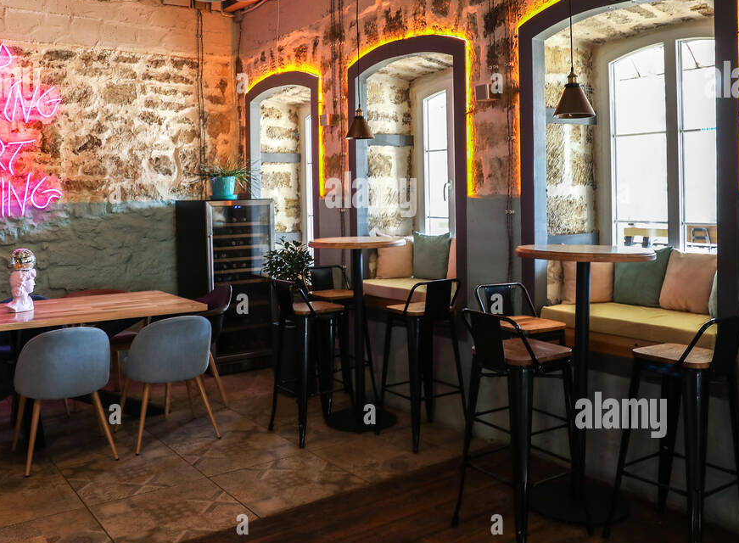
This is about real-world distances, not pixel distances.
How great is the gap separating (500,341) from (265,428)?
238 centimetres

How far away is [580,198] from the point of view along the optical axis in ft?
17.0

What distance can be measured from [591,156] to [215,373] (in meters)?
3.25

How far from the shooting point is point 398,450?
4759 mm

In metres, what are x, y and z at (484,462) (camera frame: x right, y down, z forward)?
(0.70, 1.16, 4.57)

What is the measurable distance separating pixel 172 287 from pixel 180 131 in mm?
1582

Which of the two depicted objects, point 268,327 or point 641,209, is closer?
point 641,209

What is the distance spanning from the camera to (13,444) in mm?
4967

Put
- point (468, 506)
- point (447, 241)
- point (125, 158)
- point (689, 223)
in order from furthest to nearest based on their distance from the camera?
point (125, 158), point (447, 241), point (689, 223), point (468, 506)

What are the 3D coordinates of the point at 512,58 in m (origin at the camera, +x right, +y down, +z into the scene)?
(0.91, -1.36, 4.67)

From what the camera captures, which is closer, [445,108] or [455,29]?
[455,29]

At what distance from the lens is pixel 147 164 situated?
730 cm

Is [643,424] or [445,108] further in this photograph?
[445,108]

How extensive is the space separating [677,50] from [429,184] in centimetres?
258

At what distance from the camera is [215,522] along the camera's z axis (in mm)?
3775

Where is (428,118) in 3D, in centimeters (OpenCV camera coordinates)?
(55, -141, 676)

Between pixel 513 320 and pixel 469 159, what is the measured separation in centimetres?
175

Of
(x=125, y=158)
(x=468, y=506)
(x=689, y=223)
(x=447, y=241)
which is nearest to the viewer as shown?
(x=468, y=506)

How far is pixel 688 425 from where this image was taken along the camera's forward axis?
321 cm

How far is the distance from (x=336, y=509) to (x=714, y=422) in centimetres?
194

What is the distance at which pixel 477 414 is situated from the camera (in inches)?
142

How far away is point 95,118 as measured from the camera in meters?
7.01

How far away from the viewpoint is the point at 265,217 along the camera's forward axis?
7.24m
